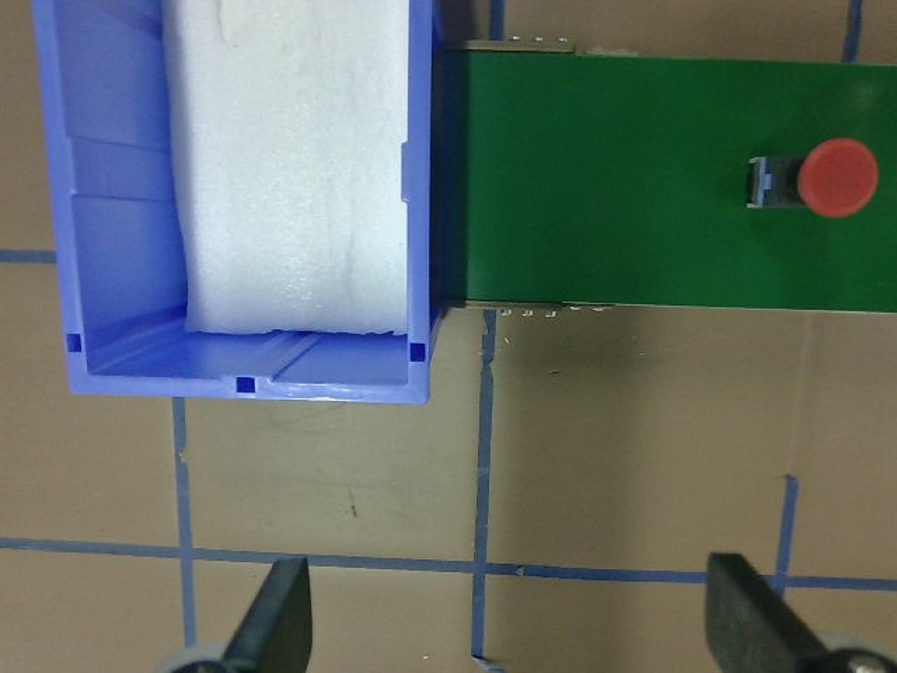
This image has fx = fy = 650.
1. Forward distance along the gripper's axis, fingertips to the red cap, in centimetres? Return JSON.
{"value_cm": 19.2}
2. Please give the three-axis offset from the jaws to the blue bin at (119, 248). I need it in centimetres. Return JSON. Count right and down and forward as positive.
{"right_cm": -21.3, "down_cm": -8.5, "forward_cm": 23.7}
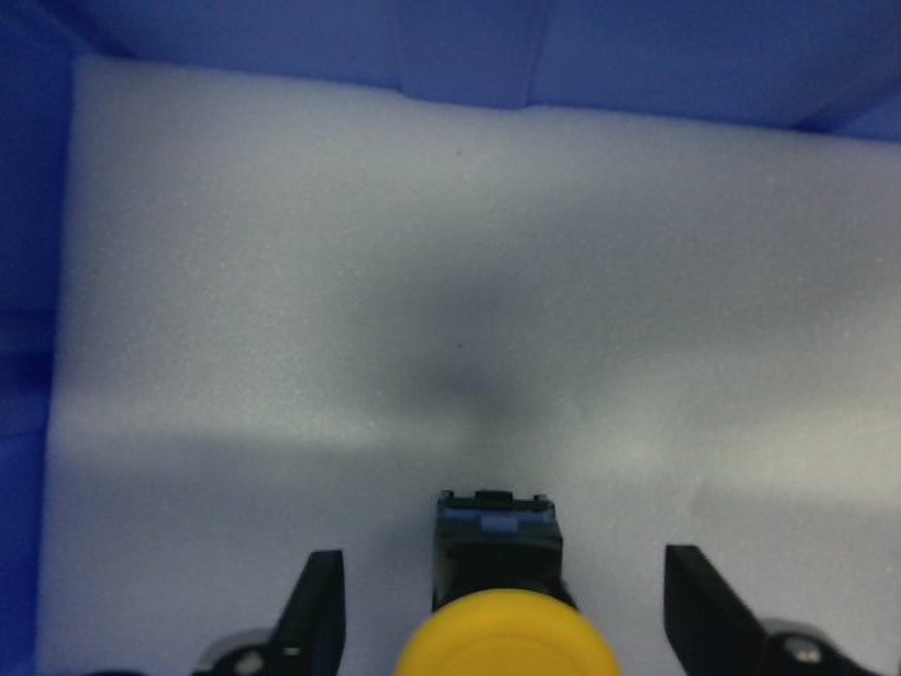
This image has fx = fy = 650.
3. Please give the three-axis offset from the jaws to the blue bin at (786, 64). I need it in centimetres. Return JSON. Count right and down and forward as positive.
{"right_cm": 6.2, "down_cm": -11.9, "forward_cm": -0.2}
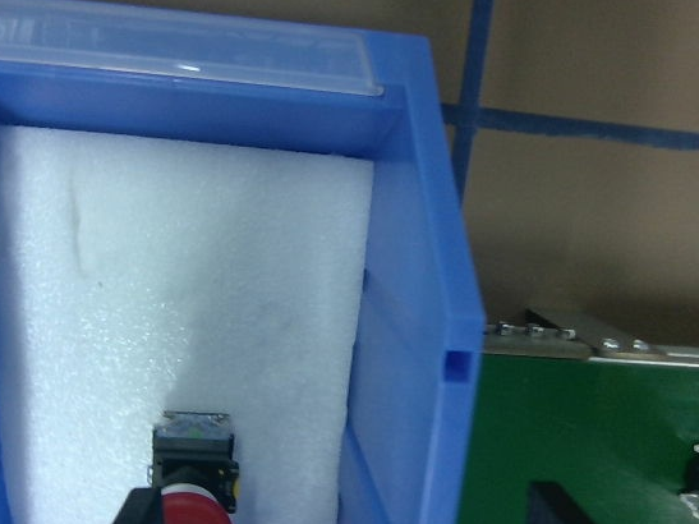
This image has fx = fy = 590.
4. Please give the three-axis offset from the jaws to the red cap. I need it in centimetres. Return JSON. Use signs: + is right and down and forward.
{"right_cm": -4.8, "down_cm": 3.6, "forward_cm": 5.3}
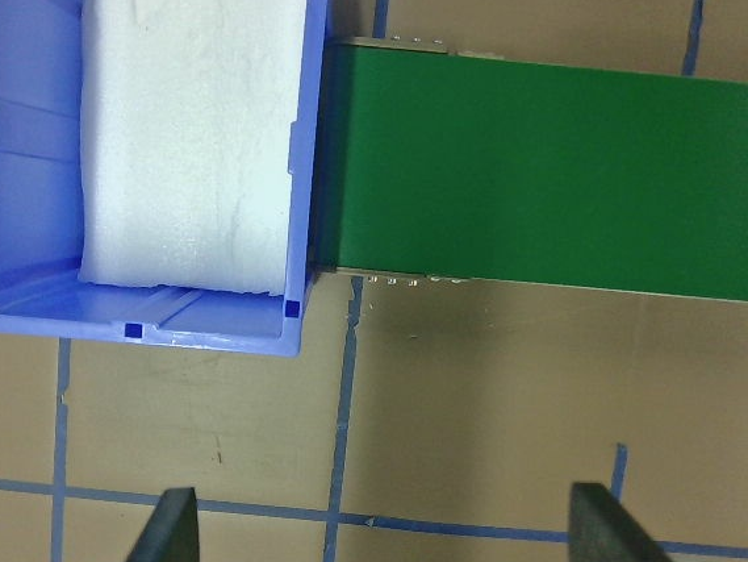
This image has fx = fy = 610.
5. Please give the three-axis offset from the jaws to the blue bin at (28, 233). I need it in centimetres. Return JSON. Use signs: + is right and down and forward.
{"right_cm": -21.6, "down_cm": -6.1, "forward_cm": 25.2}
